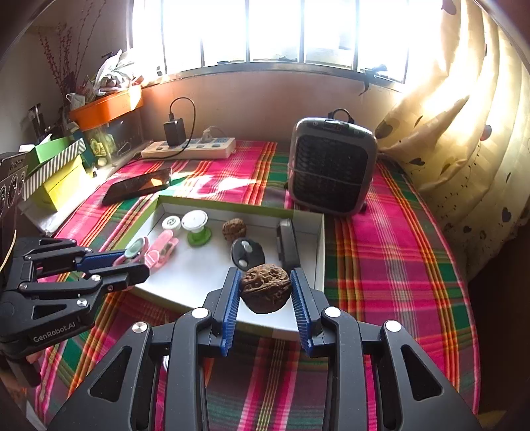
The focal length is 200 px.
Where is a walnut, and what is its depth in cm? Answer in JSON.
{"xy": [265, 286], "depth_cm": 10.3}
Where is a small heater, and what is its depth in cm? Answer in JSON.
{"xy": [334, 154], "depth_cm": 23.2}
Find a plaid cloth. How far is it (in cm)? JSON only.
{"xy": [389, 259], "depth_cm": 23.0}
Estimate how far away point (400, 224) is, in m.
0.280
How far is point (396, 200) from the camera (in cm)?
32.8
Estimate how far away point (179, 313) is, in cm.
18.2
